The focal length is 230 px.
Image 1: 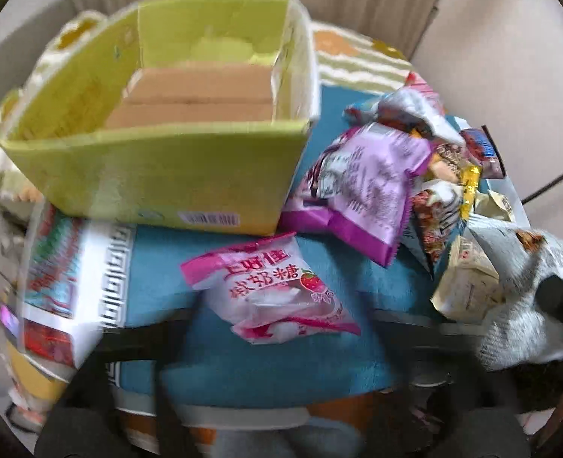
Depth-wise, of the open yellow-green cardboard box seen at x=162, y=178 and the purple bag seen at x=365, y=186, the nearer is the open yellow-green cardboard box.
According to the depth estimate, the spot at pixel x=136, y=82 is 24.7 centimetres from the camera.
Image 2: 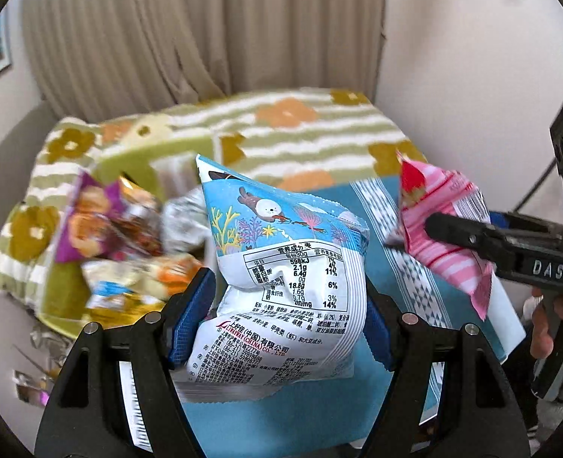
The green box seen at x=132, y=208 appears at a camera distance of 28.7 centimetres.
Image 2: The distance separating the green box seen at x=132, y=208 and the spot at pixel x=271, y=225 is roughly 29.0 centimetres.
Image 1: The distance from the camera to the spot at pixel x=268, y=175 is 11.6 centimetres.
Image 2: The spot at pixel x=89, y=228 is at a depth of 23.7 centimetres.
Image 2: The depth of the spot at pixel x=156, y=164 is 34.6 centimetres.
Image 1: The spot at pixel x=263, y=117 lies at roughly 24.3 centimetres from the camera.
